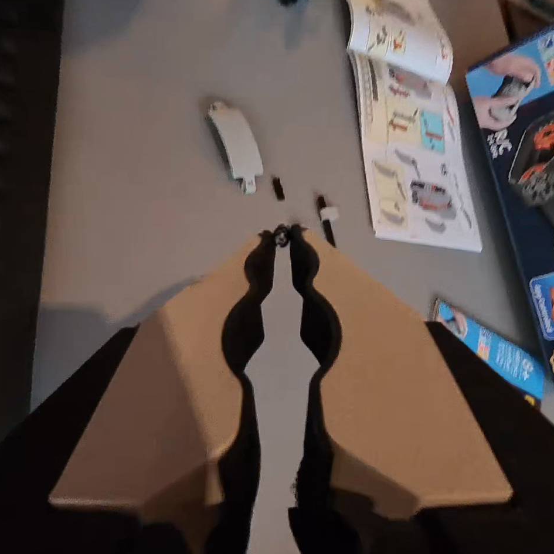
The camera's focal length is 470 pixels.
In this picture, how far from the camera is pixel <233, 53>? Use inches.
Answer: ~14.4 in.
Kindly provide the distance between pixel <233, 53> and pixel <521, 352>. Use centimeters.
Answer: ~34.4 cm.
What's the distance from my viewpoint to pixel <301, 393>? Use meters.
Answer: ~0.303 m.
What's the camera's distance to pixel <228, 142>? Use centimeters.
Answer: ~32.1 cm.
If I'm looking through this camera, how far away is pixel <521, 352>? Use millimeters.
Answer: ~402 mm.
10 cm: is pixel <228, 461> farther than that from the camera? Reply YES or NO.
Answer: NO.
